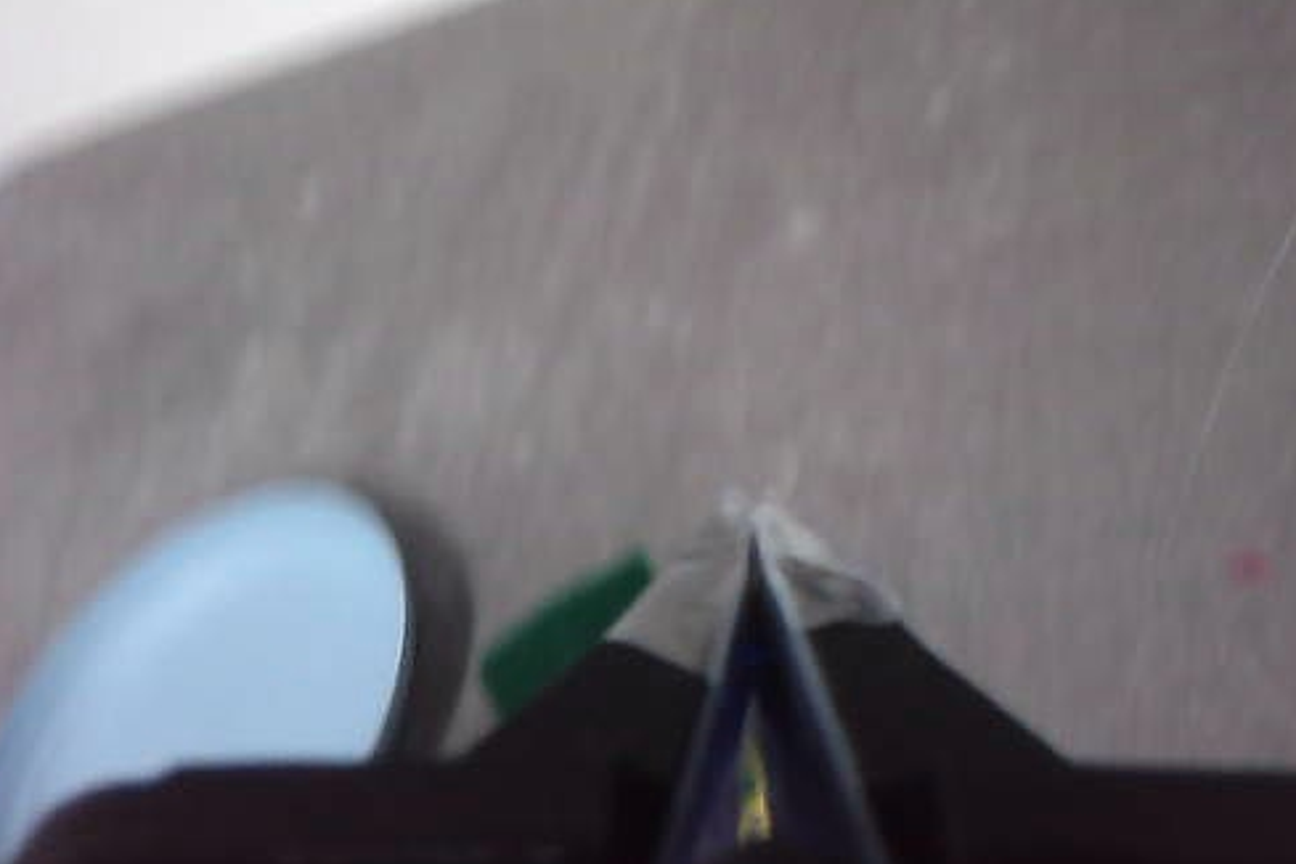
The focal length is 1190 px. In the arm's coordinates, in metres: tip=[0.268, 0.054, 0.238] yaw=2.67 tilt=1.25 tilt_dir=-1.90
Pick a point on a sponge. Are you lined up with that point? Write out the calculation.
Sponge: at (563, 629)
Going straight down, the gripper lands: below the image
Offset right in the image ≈ -0.143 m
Offset up in the image ≈ 0.139 m
Image right, in the arm's axes = (cos(yaw), sin(yaw)) = (cos(2.67), sin(2.67)) = (-0.891, 0.454)
Image up, in the arm's axes = (-sin(yaw), cos(yaw)) = (-0.454, -0.891)
Move = offset right × image right + offset up × image up = -0.143 × (-0.891, 0.454) + 0.139 × (-0.454, -0.891) = (0.064, -0.189) m
Target = tip + move = (0.268, 0.054) + (0.064, -0.189) = (0.332, -0.135) m
Length of the move = √(0.064² + (-0.189)²) = 0.200 m
Lined up (within 0.02 m)? 0.200 ≥ 0.02, so no
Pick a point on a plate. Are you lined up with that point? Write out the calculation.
Plate: at (192, 663)
Going straight down, the gripper lands: below the image
Offset right in the image ≈ -0.336 m
Offset up in the image ≈ 0.189 m
Image right, in the arm's axes = (cos(yaw), sin(yaw)) = (cos(2.67), sin(2.67)) = (-0.891, 0.454)
Image up, in the arm's axes = (-sin(yaw), cos(yaw)) = (-0.454, -0.891)
Move = offset right × image right + offset up × image up = -0.336 × (-0.891, 0.454) + 0.189 × (-0.454, -0.891) = (0.214, -0.321) m
Target = tip + move = (0.268, 0.054) + (0.214, -0.321) = (0.482, -0.267) m
Length of the move = √(0.214² + (-0.321)²) = 0.386 m
Lined up (within 0.02 m)? 0.386 ≥ 0.02, so no
